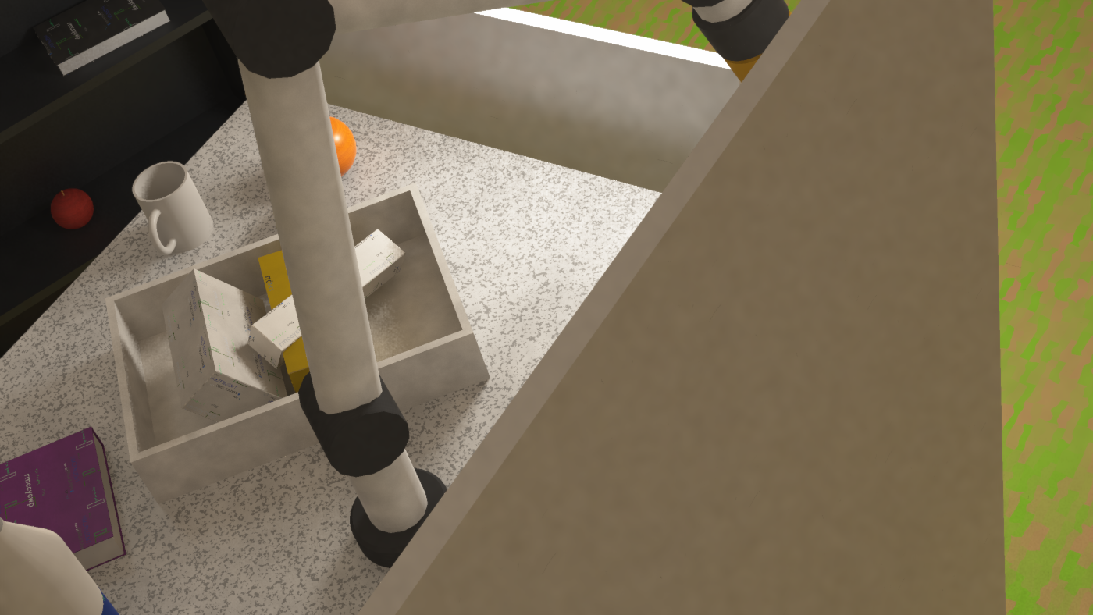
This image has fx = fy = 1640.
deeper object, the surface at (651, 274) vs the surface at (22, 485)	The surface at (22, 485)
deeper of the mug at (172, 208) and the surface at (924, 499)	The mug at (172, 208)
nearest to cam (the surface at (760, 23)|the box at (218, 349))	The surface at (760, 23)
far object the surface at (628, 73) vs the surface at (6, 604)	The surface at (628, 73)
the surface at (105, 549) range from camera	1.70 m
